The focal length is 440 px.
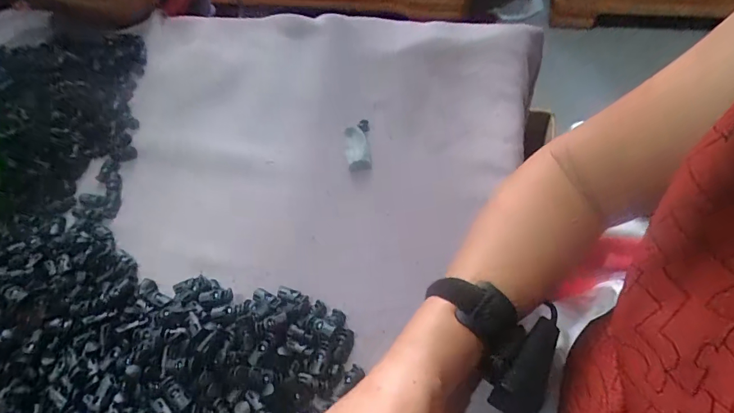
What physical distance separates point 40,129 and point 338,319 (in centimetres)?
43.5

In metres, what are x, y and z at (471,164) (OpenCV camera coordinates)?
(0.108, -0.044, 0.453)

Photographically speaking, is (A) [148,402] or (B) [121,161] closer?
(A) [148,402]

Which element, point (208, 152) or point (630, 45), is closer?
point (208, 152)

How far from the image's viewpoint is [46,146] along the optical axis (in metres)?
0.512

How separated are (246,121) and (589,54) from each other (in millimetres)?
1114

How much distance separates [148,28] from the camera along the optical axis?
656 mm

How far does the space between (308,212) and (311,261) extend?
5.1 cm

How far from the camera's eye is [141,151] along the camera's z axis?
515mm

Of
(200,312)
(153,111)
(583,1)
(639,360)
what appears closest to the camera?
(639,360)

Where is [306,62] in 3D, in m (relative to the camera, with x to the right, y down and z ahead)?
(-0.076, -0.179, 0.545)

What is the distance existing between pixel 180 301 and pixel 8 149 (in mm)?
313

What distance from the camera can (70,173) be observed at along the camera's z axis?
50.7cm

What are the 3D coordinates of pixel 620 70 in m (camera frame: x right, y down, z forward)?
(0.757, -0.406, 1.308)

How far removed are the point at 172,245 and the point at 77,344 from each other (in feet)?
0.377

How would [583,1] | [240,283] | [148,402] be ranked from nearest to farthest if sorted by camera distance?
[148,402] → [240,283] → [583,1]

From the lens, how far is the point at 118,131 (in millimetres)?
531

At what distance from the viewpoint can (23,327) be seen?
373 millimetres

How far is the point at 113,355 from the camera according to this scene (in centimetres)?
36.3

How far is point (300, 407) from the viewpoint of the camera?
33.0 centimetres

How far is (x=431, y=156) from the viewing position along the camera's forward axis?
458 millimetres

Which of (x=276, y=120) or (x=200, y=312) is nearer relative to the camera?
(x=200, y=312)

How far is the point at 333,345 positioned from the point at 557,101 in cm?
117.0
